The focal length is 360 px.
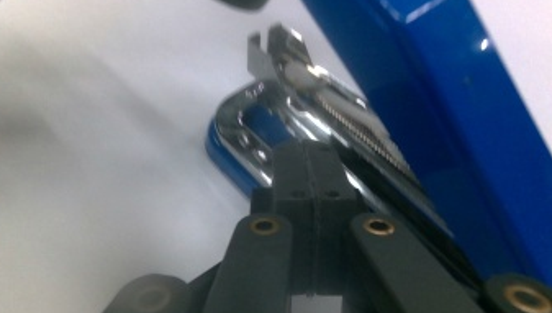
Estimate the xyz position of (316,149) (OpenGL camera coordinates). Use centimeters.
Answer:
(1.0, 0.2, -9.0)

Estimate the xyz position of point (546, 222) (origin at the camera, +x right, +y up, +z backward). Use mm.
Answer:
(56, -13, -74)

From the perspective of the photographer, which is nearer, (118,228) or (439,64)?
(439,64)

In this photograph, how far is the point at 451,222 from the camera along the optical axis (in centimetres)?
8.2

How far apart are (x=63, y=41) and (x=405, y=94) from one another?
176mm

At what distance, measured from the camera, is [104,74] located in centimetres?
16.3

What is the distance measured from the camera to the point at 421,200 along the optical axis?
0.301ft

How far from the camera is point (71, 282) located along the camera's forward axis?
0.354ft

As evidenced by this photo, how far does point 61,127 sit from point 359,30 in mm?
128

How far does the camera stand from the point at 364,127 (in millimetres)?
98

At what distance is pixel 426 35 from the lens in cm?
6.4

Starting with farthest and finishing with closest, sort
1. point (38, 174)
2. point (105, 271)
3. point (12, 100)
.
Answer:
point (12, 100) > point (38, 174) > point (105, 271)

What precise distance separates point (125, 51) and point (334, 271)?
0.496 feet

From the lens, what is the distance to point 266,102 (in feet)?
0.398

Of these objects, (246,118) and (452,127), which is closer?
(452,127)

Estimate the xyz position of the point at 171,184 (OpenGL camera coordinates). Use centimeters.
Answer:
(-3.8, -1.0, -12.9)

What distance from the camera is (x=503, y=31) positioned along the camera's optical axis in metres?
0.190

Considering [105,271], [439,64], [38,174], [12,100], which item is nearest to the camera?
[439,64]

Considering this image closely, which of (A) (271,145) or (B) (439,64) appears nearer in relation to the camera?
(B) (439,64)

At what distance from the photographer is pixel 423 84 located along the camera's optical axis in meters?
0.067

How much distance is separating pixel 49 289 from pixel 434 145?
0.114 meters

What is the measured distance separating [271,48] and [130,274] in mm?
84
